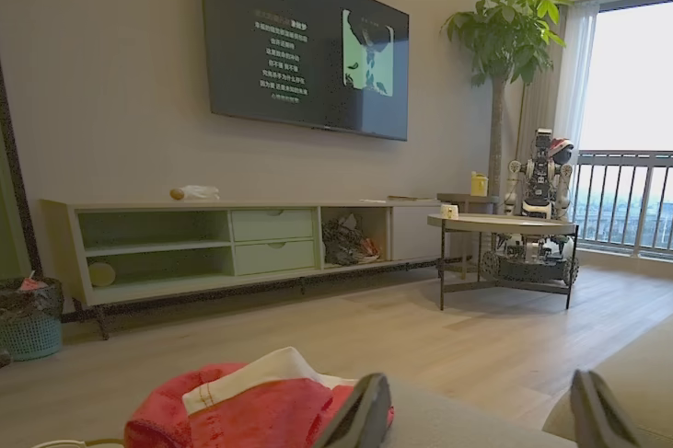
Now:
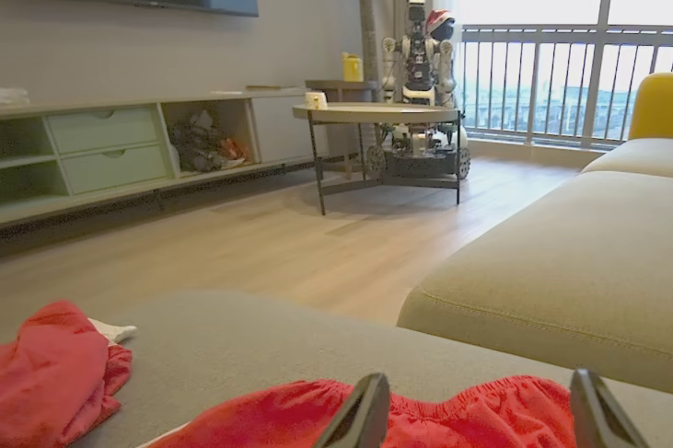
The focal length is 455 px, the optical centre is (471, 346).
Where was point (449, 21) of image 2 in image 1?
[568, 147]
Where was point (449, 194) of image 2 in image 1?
[559, 299]
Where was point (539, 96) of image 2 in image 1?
[649, 213]
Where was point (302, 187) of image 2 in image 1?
[422, 283]
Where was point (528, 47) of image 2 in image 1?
[641, 170]
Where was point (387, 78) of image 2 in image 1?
[509, 194]
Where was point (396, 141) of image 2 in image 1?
[509, 247]
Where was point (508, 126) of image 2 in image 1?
[615, 239]
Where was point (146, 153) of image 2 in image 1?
[302, 246]
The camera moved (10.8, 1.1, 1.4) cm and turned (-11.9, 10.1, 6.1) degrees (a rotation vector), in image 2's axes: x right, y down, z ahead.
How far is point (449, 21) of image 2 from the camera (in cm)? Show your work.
Match in image 1: (568, 147)
Lens distortion: small
Corrected for the turn = (568, 147) rotated by (11.9, -10.1, -6.1) degrees = (464, 20)
Disparity in x = 464 - 449 = 15 px
Pixels from centre = 464 - 471 = -7 px
Depth = (focal length * move right - pixels from centre * move ahead) / disparity = (455 * 10.8 - (-7) * 1.4) / 15 = (4914 - (-9.8)) / 15 = 4923.8 / 15 = 328.3 cm
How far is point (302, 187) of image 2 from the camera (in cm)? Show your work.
Match in image 1: (422, 283)
Lens distortion: small
Corrected for the turn = (422, 283) rotated by (11.9, -10.1, -6.1) degrees = (321, 189)
Disparity in x = 321 - 302 = 19 px
Pixels from centre = 321 - 471 = -150 px
Depth = (focal length * move right - pixels from centre * move ahead) / disparity = (455 * 10.8 - (-150) * 1.4) / 19 = (4914 - (-210)) / 19 = 5124 / 19 = 269.7 cm
